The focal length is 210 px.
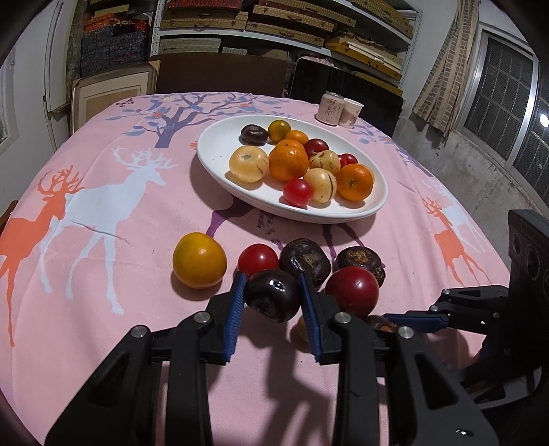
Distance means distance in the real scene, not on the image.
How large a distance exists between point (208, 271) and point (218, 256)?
0.040 feet

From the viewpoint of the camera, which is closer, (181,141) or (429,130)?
(181,141)

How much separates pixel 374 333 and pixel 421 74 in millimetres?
2064

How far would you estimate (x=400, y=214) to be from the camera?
0.881ft

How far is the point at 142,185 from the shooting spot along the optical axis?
19.7cm

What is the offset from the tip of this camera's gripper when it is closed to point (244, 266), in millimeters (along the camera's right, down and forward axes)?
(-18, -7, 13)

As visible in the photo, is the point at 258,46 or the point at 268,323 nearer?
the point at 268,323

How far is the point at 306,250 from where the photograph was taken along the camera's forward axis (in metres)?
0.155

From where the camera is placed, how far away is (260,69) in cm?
107.3

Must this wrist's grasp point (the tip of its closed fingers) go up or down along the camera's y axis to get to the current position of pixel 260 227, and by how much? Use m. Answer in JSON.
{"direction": "up", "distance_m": 0.033}

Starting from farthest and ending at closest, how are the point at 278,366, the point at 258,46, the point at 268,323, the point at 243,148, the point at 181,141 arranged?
the point at 258,46, the point at 181,141, the point at 243,148, the point at 268,323, the point at 278,366

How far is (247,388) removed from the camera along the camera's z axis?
0.327 ft

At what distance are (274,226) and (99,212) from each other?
0.180 m

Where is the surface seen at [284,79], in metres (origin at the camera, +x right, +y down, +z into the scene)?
(0.089, -0.971, 1.156)

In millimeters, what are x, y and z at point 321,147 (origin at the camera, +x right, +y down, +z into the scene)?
(68, -107, 267)

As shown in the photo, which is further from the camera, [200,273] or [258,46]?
[258,46]

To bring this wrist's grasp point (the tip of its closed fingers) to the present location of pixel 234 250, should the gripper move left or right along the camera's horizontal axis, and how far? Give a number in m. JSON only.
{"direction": "left", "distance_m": 0.030}

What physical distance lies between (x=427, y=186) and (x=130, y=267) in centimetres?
54.1

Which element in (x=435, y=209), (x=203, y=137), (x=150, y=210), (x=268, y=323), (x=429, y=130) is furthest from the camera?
(x=429, y=130)

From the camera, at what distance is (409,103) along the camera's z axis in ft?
4.251

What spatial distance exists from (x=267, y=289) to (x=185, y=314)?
6.7 centimetres

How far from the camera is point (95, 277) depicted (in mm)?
117

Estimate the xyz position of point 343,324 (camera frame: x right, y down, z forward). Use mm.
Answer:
(28, 38, 72)

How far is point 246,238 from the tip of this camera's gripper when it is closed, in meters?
0.063

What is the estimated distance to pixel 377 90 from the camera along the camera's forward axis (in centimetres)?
121.8

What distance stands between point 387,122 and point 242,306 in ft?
6.297

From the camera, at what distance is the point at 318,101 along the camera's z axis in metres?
1.222
